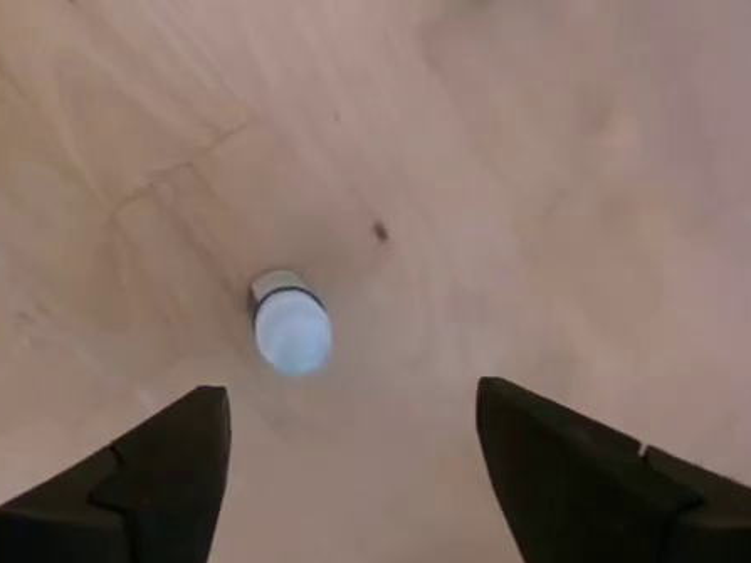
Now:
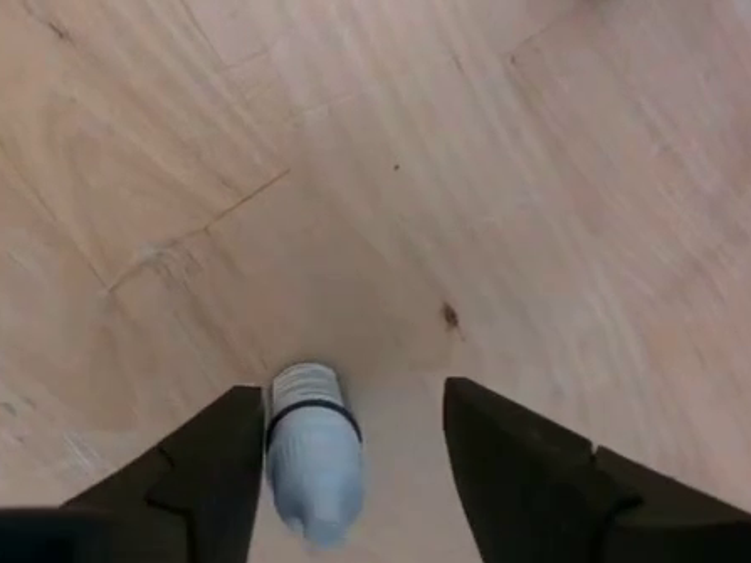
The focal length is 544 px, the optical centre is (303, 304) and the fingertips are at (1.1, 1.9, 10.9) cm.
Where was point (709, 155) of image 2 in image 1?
[568, 111]
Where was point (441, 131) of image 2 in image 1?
[371, 91]
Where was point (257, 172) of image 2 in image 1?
[231, 118]
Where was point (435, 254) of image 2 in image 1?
[369, 184]
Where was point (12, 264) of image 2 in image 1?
[28, 191]
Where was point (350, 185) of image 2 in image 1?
[303, 131]
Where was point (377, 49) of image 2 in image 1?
[323, 26]
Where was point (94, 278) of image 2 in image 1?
[98, 203]
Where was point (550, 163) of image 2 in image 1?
[453, 116]
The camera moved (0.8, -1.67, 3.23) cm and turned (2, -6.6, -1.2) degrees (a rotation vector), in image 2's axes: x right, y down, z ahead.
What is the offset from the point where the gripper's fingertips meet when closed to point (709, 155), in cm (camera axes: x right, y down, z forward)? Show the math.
Match in image 1: (568, 111)
Lens distortion: small
With the camera's turn undone = (568, 111) rotated by (-2, 6.6, 1.2) degrees = (651, 127)
Disparity in x = 651 - 709 = -58 px
Pixels from centre = 651 - 303 = 348 px
Depth = (focal length · move right - pixels from centre · move ahead) / disparity = (544 · 0.8 - 348 · 3.23) / (-58) = (435.2 - 1124.04) / (-58) = -688.84 / (-58) = 11.9 cm
Right of the camera = (x - centre x) · depth / focal length = (709 - 303) · 11.9 / 544 = 8.9 cm
Down from the camera = (y - centre y) · depth / focal length = (155 - 304) · 11.9 / 544 = -3.3 cm
From the fingertips = (right, down, depth) - fingertips = (8.9, -3.3, 11.9) - (1.1, 1.9, 10.9) = (7.8, -5.2, 1.0) cm
Between the fingers? no
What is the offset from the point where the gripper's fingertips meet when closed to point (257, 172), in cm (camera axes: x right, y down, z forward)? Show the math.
Match in image 1: (231, 118)
Lens distortion: small
With the camera's turn undone = (231, 118) rotated by (-2, 6.6, 1.2) degrees = (298, 140)
Disparity in x = 298 - 257 = 41 px
Pixels from centre = 298 - 303 = -5 px
Depth = (focal length · move right - pixels from centre · move ahead) / disparity = (544 · 0.8 - (-5) · 3.23) / 41 = (435.2 - (-16.15)) / 41 = 451.35 / 41 = 11.0 cm
Right of the camera = (x - centre x) · depth / focal length = (257 - 303) · 11.0 / 544 = -0.9 cm
Down from the camera = (y - centre y) · depth / focal length = (172 - 304) · 11.0 / 544 = -2.7 cm
From the fingertips = (right, down, depth) - fingertips = (-0.9, -2.7, 11.0) - (1.1, 1.9, 10.9) = (-2.0, -4.6, 0.1) cm
Between the fingers? no
